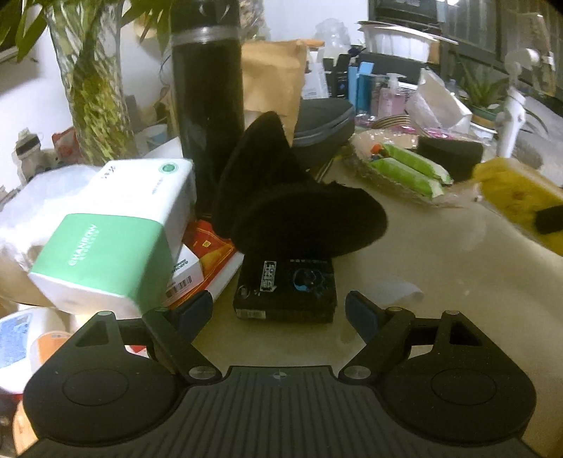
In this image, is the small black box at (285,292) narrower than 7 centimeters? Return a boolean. True
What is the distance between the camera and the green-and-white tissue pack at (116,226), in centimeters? 14.4 centimeters
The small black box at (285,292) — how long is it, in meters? 0.072 meters
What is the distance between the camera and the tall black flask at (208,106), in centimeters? 20.0 centimeters
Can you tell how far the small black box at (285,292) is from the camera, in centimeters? 18.5 centimeters
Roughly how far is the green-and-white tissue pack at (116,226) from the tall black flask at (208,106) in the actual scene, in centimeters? 12.7 centimeters
